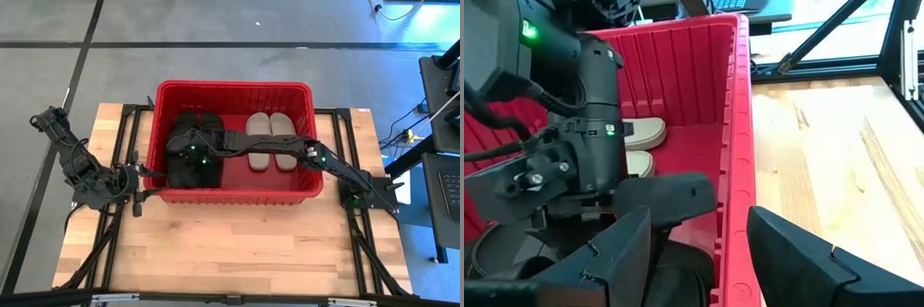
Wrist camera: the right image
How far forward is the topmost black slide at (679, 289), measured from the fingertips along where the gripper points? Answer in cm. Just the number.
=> 10.1
